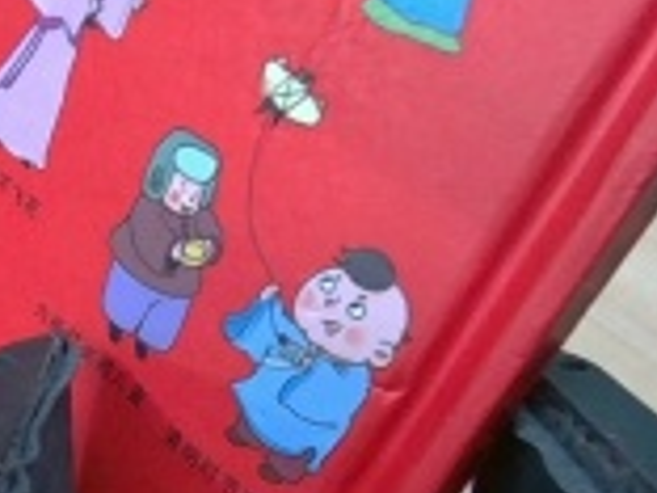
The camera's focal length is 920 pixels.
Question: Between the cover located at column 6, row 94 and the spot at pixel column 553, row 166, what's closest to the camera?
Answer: the spot at pixel column 553, row 166

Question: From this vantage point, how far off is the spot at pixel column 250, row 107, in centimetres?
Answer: approx. 8.6 centimetres

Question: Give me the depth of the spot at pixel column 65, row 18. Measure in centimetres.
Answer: approx. 9.6 centimetres

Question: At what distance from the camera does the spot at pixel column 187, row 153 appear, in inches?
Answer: approx. 3.5 inches

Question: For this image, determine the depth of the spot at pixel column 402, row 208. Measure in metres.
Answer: approx. 0.079 metres

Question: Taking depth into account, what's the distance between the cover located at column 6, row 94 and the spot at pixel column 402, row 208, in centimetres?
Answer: approx. 4.7 centimetres

